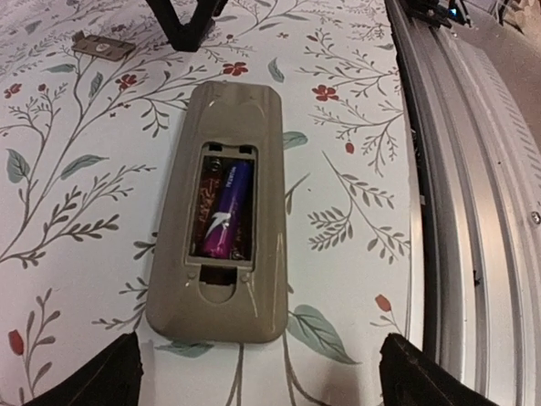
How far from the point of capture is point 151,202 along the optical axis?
0.13 metres

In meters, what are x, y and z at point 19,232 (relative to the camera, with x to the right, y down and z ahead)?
(-0.118, 0.015, 0.113)

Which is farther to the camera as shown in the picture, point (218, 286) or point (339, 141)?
point (339, 141)

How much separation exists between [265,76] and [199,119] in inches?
3.21

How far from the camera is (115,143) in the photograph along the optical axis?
149 millimetres

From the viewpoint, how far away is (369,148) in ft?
0.57

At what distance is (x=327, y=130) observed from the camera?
175 millimetres

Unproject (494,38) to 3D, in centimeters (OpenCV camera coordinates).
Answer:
(37.2, -26.7, 37.3)

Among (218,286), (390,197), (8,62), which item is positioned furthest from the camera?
(8,62)

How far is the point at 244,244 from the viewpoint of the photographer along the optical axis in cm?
10.9

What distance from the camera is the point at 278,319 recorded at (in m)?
0.10

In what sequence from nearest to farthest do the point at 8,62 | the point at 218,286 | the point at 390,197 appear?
the point at 218,286 → the point at 390,197 → the point at 8,62

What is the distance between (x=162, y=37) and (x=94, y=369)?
0.23m

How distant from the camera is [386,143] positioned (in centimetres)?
17.7

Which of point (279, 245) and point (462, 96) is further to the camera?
point (462, 96)

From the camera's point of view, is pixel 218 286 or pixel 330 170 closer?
pixel 218 286

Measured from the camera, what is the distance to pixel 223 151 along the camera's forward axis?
0.13m

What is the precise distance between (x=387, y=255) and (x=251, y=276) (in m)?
0.07

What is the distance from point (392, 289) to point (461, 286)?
0.04m

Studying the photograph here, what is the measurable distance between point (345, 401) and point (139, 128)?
16.4 cm

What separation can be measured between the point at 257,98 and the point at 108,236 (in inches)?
3.79

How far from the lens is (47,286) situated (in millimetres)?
104

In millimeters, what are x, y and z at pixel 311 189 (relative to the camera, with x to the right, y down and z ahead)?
(20, -7, 150)
